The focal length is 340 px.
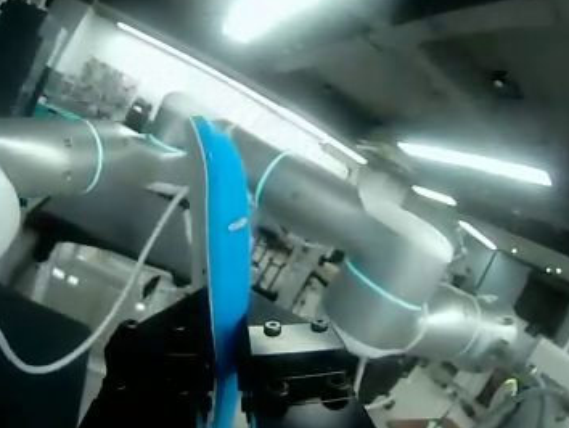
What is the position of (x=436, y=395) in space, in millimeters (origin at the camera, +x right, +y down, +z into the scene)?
(1807, 2089, 3220)

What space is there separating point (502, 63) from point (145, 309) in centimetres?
365.2

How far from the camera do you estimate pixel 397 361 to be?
7.036 feet

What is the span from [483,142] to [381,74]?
189.9cm

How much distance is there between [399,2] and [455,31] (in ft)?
2.075

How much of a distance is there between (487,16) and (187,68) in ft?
14.926

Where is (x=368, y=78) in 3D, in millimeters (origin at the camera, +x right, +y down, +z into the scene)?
(1223, -1818, 4339)

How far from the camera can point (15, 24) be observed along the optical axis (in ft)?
3.809

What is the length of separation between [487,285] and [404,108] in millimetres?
3495

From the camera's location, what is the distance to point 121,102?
4.782m

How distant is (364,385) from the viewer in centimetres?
196.6

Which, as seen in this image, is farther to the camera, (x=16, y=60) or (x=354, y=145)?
(x=354, y=145)

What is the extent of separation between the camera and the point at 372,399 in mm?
2102

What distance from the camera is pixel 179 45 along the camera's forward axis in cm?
479.2

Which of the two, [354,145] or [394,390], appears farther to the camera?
[354,145]

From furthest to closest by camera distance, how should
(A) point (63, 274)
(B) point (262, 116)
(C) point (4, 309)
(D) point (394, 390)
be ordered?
(B) point (262, 116) > (D) point (394, 390) > (A) point (63, 274) > (C) point (4, 309)

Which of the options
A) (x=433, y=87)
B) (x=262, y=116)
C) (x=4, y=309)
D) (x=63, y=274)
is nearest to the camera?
(x=4, y=309)

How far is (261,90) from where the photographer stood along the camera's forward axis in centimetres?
529.7

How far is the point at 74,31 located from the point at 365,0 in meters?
4.738

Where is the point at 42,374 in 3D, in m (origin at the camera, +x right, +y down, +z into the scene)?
(-0.438, 0.331, 0.478)

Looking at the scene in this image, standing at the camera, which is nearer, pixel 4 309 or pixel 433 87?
pixel 4 309

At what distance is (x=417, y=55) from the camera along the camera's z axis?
332.5 centimetres

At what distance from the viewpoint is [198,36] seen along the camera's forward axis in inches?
191.91
